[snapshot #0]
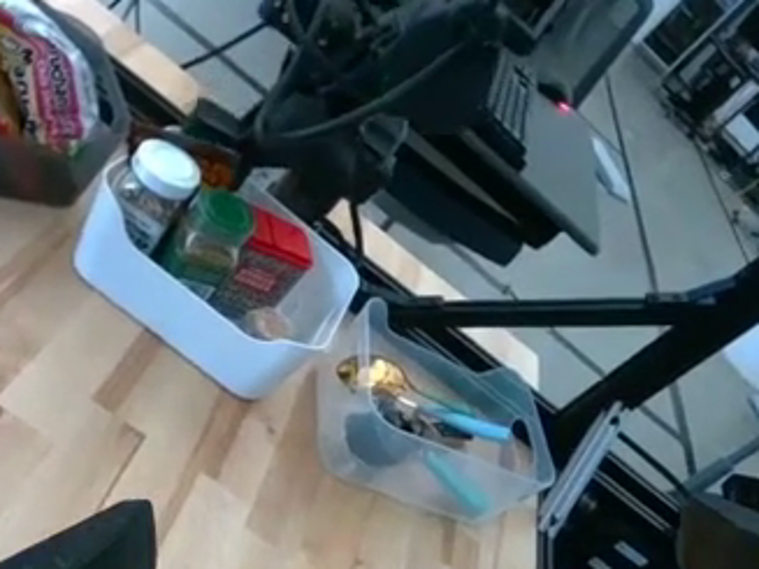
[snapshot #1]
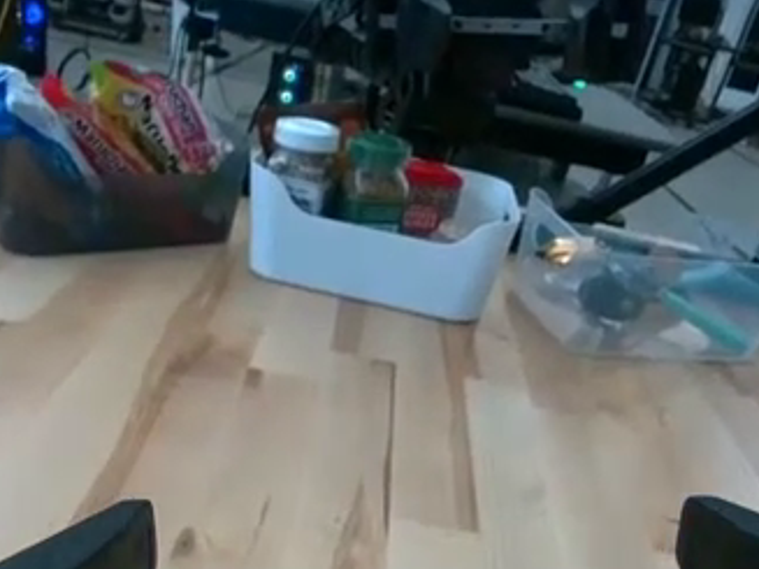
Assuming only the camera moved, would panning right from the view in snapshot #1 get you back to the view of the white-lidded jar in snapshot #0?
Yes

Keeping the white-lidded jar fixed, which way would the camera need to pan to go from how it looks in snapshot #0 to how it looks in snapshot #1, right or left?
Left

